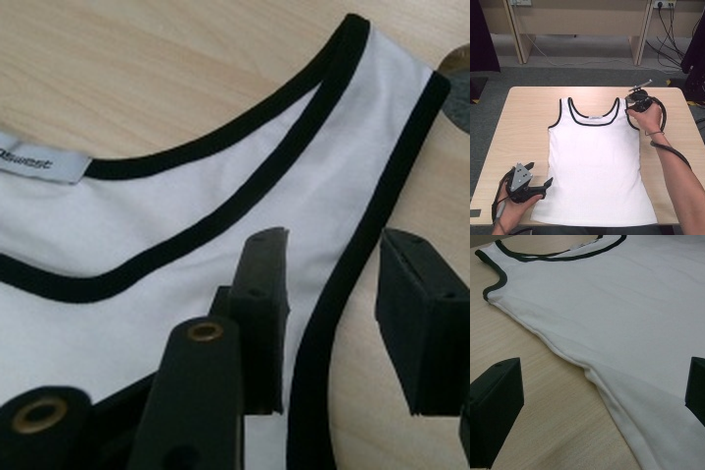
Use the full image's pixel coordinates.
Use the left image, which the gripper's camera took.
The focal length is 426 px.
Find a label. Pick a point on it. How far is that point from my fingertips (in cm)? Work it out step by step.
Where the fingertips would meet: at (326, 268), depth: about 11.2 cm
Label: at (20, 151), depth: about 17.2 cm
Forward = object depth - fingertip depth = 17.2 - 11.2 = 6.0 cm
Right of the fingertips: about -11.9 cm
Down from the fingertips: about -4.3 cm
Distance = sqrt(forward^2 + right^2 + down^2) = sqrt(6.0^2 + (-11.9)^2 + (-4.3)^2) = 14.0 cm
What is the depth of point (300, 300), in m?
0.152
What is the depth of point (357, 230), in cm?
15.9
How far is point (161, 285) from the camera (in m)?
0.155
